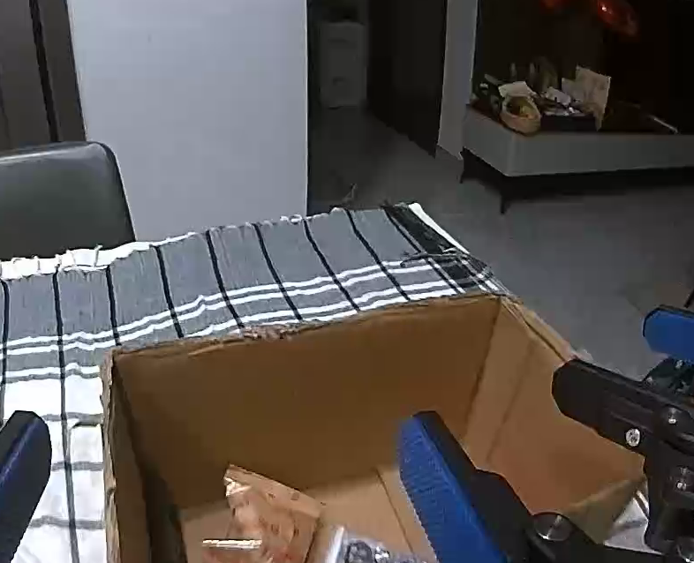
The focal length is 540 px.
From where the camera stands, is the spot at x=590, y=111 or the spot at x=258, y=126 closer?
[a] the spot at x=590, y=111 [b] the spot at x=258, y=126
=> b
What is the Euclidean distance between the spot at x=348, y=105 and the spot at x=662, y=487?
[a] 3.66 m [b] 1.59 m [c] 2.41 m
=> a
Depth order question: does the spot at x=545, y=232 come after the spot at x=348, y=105 going away from the camera?
[a] No [b] Yes
=> a
How far back from the lens is the spot at x=347, y=409?
[a] 0.53 m [b] 0.32 m [c] 0.88 m [d] 1.47 m
=> b
Tell me by how much the spot at x=501, y=85 is farther from the camera than the spot at x=662, y=487.
[a] 3.23 m [b] 2.16 m [c] 0.97 m [d] 1.45 m
=> b
